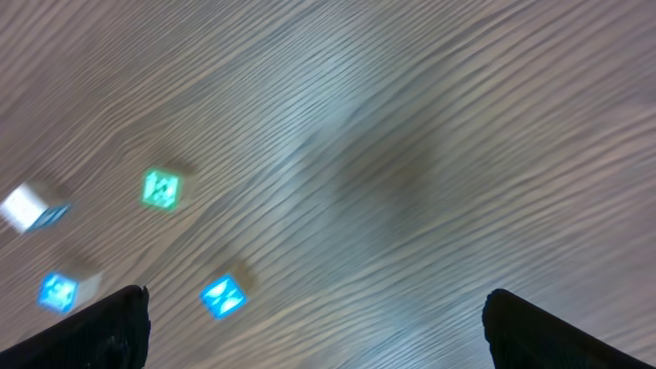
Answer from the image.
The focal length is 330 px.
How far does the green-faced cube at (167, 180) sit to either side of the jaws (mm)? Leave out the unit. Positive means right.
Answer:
-129
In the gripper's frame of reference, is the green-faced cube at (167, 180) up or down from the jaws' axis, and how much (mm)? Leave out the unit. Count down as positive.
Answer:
39
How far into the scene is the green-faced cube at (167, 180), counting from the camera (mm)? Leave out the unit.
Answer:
268
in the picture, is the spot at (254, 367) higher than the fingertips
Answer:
no
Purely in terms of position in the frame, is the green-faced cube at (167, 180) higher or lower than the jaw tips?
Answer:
higher
